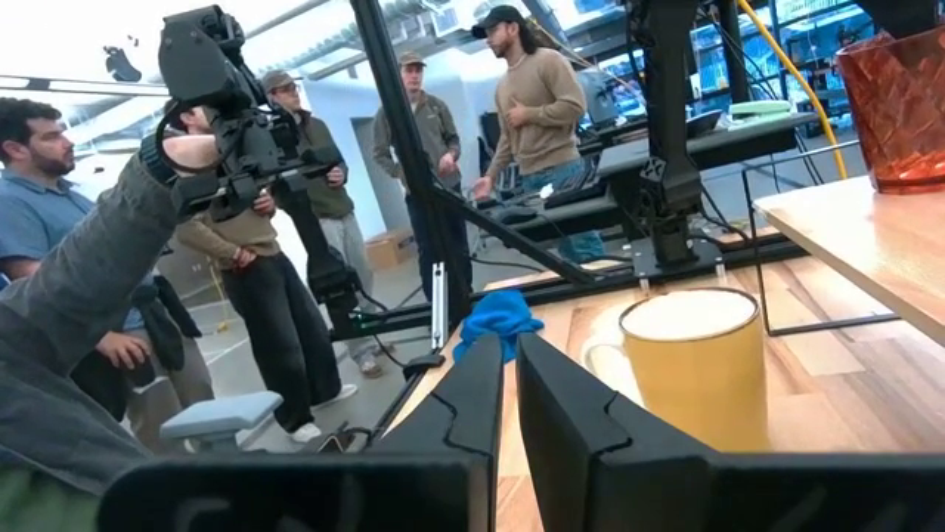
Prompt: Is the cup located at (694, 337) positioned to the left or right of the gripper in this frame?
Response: From what I can see, right.

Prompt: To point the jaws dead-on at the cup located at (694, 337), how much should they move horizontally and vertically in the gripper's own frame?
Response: Move the gripper 12.9 cm right and 8.7 cm down.

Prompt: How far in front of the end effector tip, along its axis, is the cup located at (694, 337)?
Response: About 16.6 cm.

